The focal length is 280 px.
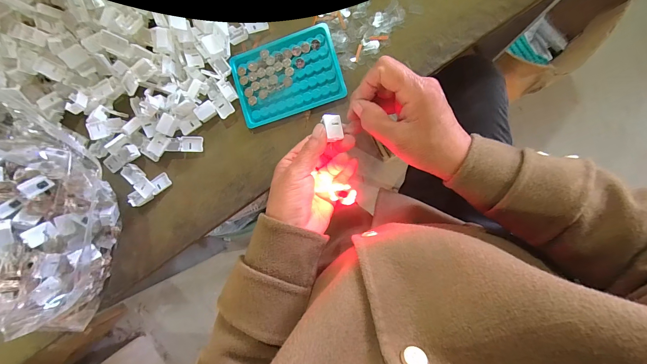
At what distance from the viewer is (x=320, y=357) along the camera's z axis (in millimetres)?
174

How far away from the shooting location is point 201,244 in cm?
90.3

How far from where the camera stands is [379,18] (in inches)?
12.92

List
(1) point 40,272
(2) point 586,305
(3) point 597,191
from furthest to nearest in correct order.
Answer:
(1) point 40,272 → (3) point 597,191 → (2) point 586,305

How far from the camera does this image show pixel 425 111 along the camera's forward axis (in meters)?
0.23

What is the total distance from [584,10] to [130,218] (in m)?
1.13

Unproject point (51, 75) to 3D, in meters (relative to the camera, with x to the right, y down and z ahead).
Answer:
(-0.326, -0.128, 0.331)

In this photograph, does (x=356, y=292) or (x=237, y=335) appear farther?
(x=237, y=335)

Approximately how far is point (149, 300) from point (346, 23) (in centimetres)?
123.9

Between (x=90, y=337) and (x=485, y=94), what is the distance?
55.67 inches

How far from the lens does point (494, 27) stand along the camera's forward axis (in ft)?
1.02

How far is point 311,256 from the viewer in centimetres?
26.7

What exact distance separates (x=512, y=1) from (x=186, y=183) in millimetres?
442

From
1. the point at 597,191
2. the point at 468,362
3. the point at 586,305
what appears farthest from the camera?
the point at 597,191

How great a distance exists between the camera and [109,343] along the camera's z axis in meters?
1.10

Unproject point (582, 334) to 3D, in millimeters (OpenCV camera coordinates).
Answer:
(124, 73, 132)

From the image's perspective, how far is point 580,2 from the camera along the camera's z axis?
727mm

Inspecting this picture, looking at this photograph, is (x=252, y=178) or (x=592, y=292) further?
(x=252, y=178)

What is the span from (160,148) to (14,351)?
351mm

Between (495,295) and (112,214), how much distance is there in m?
0.39

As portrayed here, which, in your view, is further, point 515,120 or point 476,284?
point 515,120

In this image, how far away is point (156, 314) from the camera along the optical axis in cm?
111.6

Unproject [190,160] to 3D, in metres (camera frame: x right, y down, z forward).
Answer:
(-0.174, -0.028, 0.362)
